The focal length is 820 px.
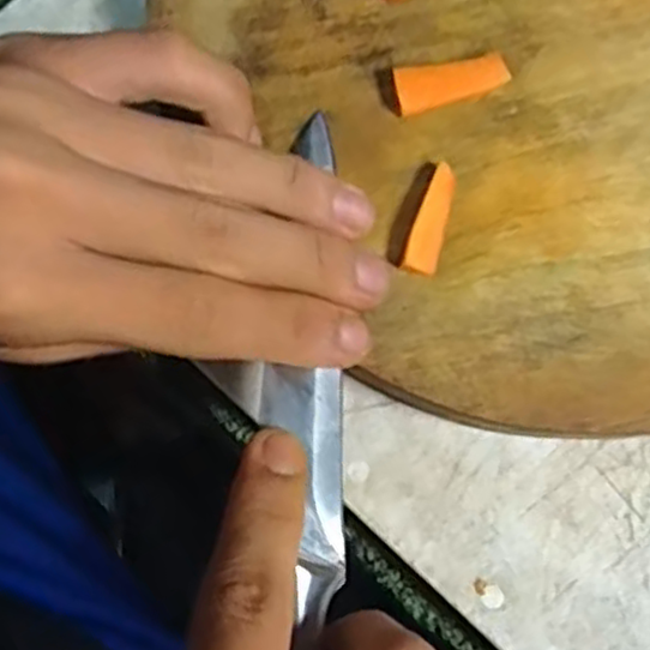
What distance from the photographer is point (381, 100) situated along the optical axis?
0.745ft

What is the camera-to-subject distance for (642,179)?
0.22m

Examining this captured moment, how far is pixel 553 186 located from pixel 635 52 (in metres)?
0.05

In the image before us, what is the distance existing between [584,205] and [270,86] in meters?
0.09

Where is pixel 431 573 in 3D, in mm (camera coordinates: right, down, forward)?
(28, 66, 212)

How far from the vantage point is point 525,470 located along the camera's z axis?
219 millimetres

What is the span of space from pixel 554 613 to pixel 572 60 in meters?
0.15

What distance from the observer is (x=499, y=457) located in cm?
22.0

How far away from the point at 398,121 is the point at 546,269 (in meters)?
0.06

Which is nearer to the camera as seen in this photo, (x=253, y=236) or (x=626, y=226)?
(x=253, y=236)

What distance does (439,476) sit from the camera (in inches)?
8.61

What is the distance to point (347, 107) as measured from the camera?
8.92 inches

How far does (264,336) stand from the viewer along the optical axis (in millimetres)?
182

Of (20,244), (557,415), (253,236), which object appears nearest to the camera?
(20,244)

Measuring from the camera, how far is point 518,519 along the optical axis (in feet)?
0.71

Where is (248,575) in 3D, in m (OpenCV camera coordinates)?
(-0.015, 0.049, 0.155)

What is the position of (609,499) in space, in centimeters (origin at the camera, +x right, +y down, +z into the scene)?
(7.5, 4.7, 21.9)

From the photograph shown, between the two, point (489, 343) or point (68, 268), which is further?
point (489, 343)

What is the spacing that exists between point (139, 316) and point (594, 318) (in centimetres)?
11.6

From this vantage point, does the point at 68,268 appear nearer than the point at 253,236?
Yes

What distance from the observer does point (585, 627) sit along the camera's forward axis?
210 millimetres

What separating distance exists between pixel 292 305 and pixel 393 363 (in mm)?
37

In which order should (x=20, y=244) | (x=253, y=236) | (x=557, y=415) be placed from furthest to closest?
(x=557, y=415) → (x=253, y=236) → (x=20, y=244)
